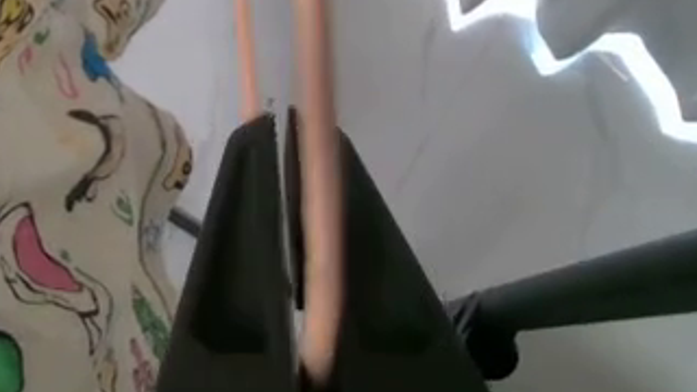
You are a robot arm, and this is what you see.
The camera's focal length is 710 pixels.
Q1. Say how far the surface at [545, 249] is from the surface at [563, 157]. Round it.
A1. 0.15 meters

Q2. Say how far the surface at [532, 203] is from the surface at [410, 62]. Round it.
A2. 0.29 meters

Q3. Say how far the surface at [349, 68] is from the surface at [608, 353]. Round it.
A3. 0.58 meters

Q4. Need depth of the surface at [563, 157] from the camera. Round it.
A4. 1.18 meters

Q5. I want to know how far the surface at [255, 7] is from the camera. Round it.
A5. 1.16 meters

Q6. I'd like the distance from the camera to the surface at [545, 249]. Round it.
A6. 1.16 meters

